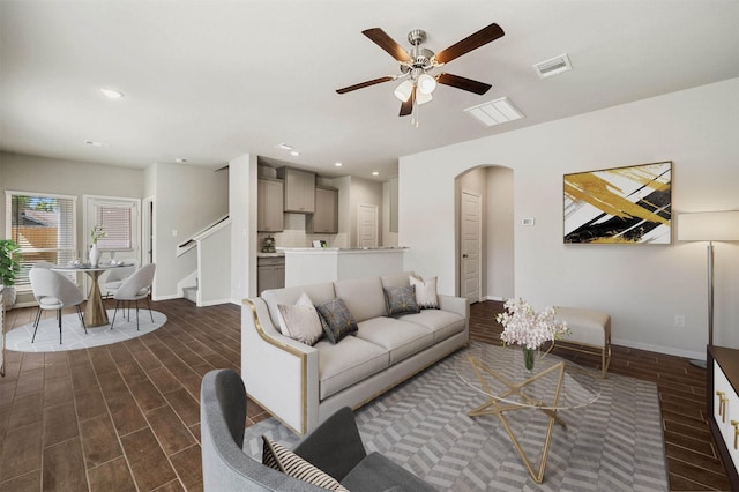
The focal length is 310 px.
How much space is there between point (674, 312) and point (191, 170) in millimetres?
8023

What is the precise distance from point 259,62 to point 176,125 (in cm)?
216

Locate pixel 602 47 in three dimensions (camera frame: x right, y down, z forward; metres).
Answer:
(1.85, -1.58, 2.47)

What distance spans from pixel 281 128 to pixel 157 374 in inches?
125

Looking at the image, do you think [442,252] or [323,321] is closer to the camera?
[323,321]

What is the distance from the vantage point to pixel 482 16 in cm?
212

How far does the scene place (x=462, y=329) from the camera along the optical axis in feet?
10.8

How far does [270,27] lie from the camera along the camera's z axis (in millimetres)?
2219

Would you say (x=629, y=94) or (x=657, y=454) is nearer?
(x=657, y=454)

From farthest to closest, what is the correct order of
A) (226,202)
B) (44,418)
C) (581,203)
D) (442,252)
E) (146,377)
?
(226,202), (442,252), (581,203), (146,377), (44,418)

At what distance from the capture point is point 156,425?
206 cm

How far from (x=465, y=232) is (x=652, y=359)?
10.2 ft

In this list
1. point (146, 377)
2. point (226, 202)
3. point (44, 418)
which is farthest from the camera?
point (226, 202)

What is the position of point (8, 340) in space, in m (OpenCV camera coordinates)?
(-4.32, 1.13, 3.71)

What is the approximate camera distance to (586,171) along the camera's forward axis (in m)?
3.74

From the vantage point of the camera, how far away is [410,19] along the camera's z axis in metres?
2.14

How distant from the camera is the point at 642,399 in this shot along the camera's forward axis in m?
2.40

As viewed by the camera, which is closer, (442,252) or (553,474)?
(553,474)

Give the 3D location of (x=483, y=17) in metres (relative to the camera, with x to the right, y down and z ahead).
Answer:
(0.78, -1.57, 2.13)

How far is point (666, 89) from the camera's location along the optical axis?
3156mm

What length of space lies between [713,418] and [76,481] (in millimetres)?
3736

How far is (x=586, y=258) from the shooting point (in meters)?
3.80

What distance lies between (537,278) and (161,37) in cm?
468
